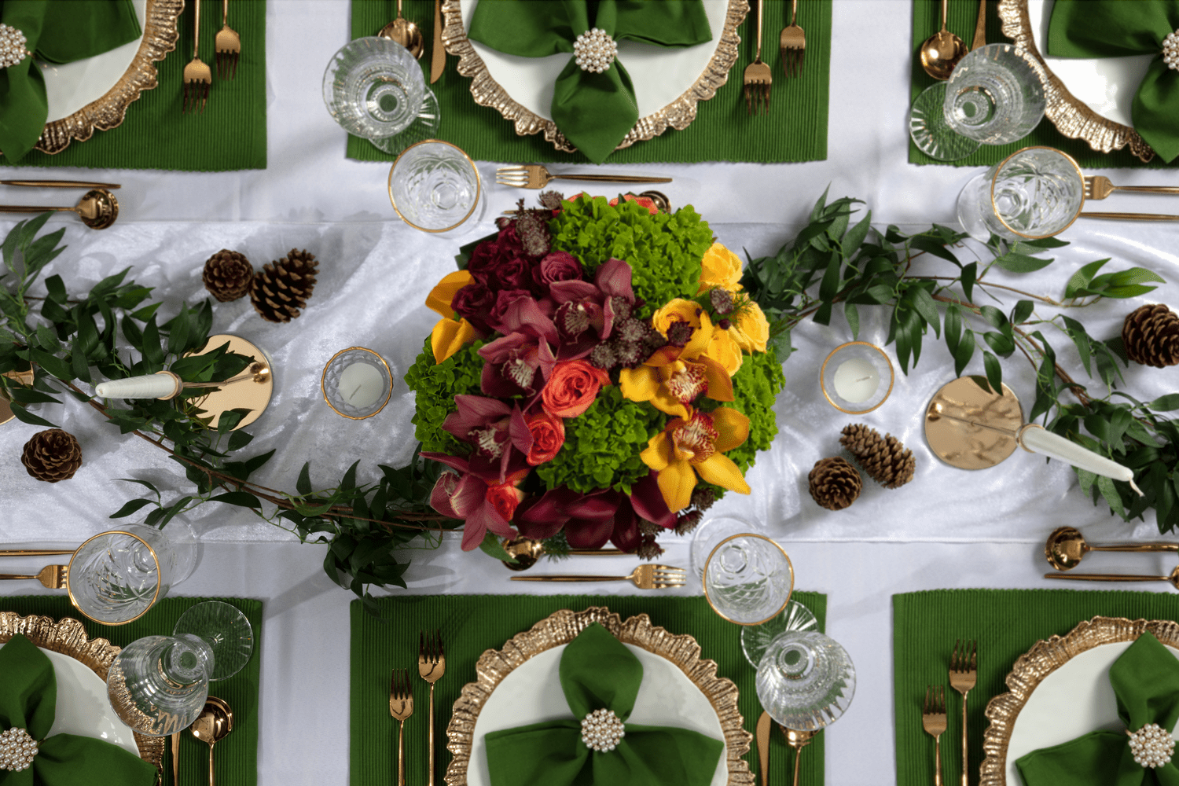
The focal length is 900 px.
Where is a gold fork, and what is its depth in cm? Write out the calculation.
Location: (636, 576)
Edges: (512, 578), (684, 576)
Apparent size = √((684 − 512)² + (578 − 576)²) = 172 px
Real size ≈ 19.0 cm
Depth = focal length × real size / apparent size = 900 × 19.0 / 172 = 99.4 cm
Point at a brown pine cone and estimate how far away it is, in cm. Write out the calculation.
Location: (879, 455)
Edges: (843, 429), (912, 479)
Apparent size = √((912 − 843)² + (479 − 429)²) = 85 px
Real size ≈ 9.2 cm
Depth = focal length × real size / apparent size = 900 × 9.2 / 85 = 97.4 cm
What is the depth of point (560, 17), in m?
0.964
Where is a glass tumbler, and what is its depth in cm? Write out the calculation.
Location: (1023, 197)
Edges: (959, 217), (1084, 177)
Apparent size = √((1084 − 959)² + (217 − 177)²) = 131 px
Real size ≈ 14.0 cm
Depth = focal length × real size / apparent size = 900 × 14.0 / 131 = 96.2 cm
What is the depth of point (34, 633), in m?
0.999
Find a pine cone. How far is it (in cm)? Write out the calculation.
Location: (284, 287)
Edges: (259, 315), (310, 254)
Apparent size = √((310 − 259)² + (315 − 254)²) = 80 px
Real size ≈ 8.7 cm
Depth = focal length × real size / apparent size = 900 × 8.7 / 80 = 97.9 cm
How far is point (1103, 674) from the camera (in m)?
0.982
